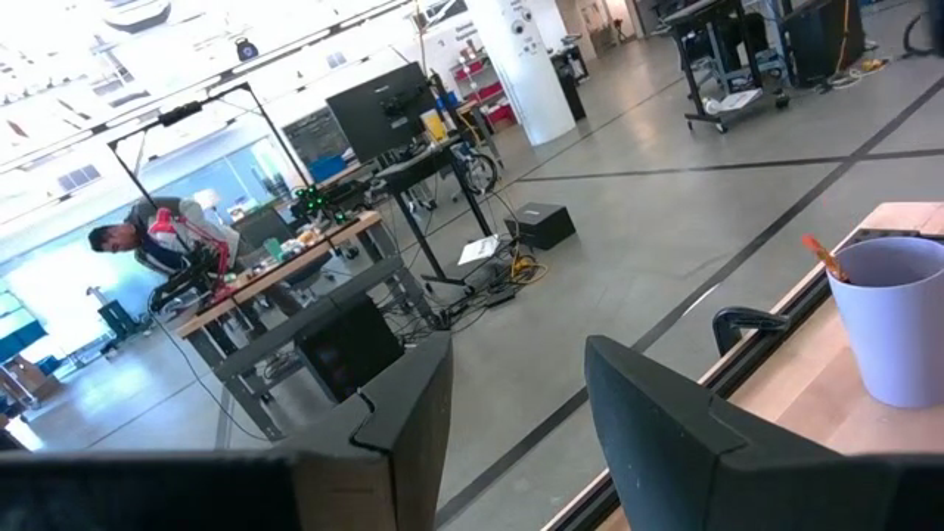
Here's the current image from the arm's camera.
Query: How much space is there between your fingertips and the pale lavender cup at (890, 303)?
Result: about 39.2 cm
